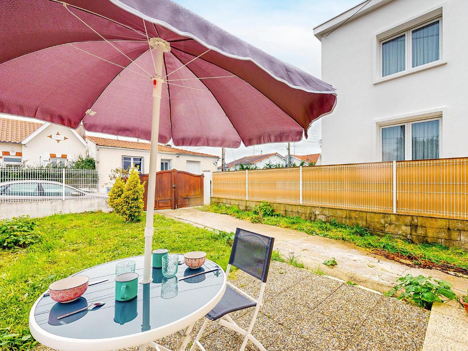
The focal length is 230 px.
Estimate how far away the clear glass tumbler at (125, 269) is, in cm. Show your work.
Edges: (115, 269), (135, 265)
Physical size across the line of sight ≈ 15.7 cm
Size in pixels = √((135 − 115)² + (269 − 265)²) = 20 px
Depth = focal length × physical size ÷ size in pixels = 230 × 15.7 ÷ 20 = 180.6 cm
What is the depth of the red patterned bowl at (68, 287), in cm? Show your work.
Edges: (49, 295), (88, 282)
Physical size across the line of sight ≈ 25.0 cm
Size in pixels = √((88 − 49)² + (295 − 282)²) = 41 px
Depth = focal length × physical size ÷ size in pixels = 230 × 25.0 ÷ 41 = 140.2 cm
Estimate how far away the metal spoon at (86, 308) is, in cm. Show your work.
Edges: (57, 317), (105, 302)
Physical size across the line of sight ≈ 29.7 cm
Size in pixels = √((105 − 57)² + (317 − 302)²) = 50 px
Depth = focal length × physical size ÷ size in pixels = 230 × 29.7 ÷ 50 = 136.6 cm
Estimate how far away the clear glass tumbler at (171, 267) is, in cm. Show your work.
Edges: (169, 253), (169, 278)
Physical size across the line of sight ≈ 19.0 cm
Size in pixels = 278 − 253 = 25 px
Depth = focal length × physical size ÷ size in pixels = 230 × 19.0 ÷ 25 = 174.8 cm
